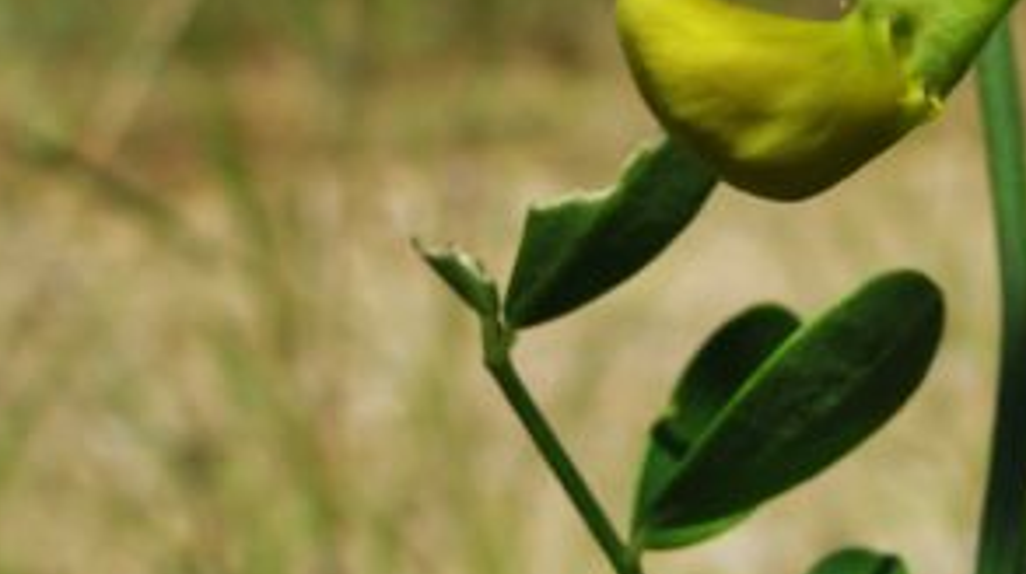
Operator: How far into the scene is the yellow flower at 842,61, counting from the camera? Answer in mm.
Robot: I'd say 246 mm.
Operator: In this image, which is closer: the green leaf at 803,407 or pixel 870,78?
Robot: It's pixel 870,78.
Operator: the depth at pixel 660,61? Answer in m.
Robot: The camera is 0.241 m from pixel 660,61.
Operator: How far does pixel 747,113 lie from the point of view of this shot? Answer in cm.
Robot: Its depth is about 24.3 cm.
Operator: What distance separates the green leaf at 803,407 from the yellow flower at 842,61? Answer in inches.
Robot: Approximately 2.0 in.
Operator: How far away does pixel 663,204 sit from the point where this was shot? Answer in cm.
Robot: The depth is 28.8 cm.
